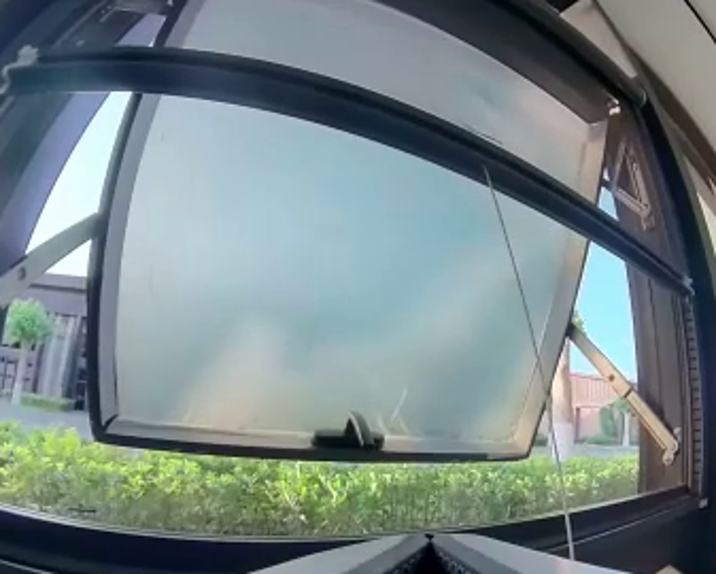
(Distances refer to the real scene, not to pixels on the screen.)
Q: Length of the straight line joining the spot at <634, 400> and the spot at <621, 551>? Answer in a sentence.
A: The segment joining the spot at <634, 400> and the spot at <621, 551> has a length of 30.7 cm.
Q: Next: depth of the spot at <162, 247> minus depth of the spot at <621, 551>. Answer in a sentence.
A: Along the optical axis, the spot at <162, 247> lies beyond the spot at <621, 551> by 29.3 cm.
Q: What's the camera's distance to the spot at <462, 441>? Answer in a sentence.
A: Along the camera's viewing axis, the spot at <462, 441> is 55.8 cm out.
Q: Along the viewing direction, how far away is the spot at <532, 294>? Answer in a sentence.
A: The distance between the lens and the spot at <532, 294> is 58.8 cm.
Q: Measure the spot at <434, 98> to the spot at <162, 247>, straight line. Answer in a sentence.
A: In the real scene, the spot at <434, 98> and the spot at <162, 247> are separated by 48.4 cm, point to point.
Q: What is the Euclidean distance between the spot at <462, 441> and the spot at <479, 315>? Answer in a sentence.
A: The direct distance between the spot at <462, 441> and the spot at <479, 315> works out to 25.5 cm.
Q: closest to cam between the spot at <634, 400> and the spot at <434, 98>? Answer in a sentence.
A: Depth-wise, of the spot at <634, 400> and the spot at <434, 98>, the nearer is the spot at <634, 400>.
